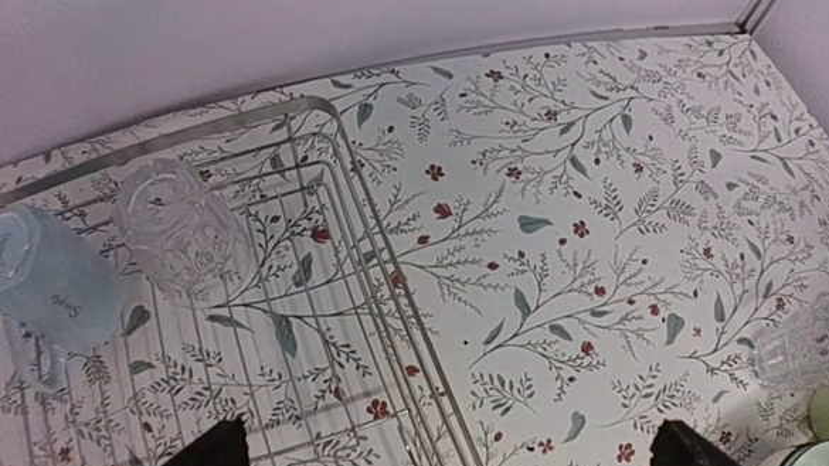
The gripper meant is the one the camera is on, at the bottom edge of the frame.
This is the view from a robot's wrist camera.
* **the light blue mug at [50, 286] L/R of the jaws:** left
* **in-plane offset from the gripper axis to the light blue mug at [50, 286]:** 240 mm to the left / 50 mm down
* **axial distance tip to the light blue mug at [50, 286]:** 115 mm
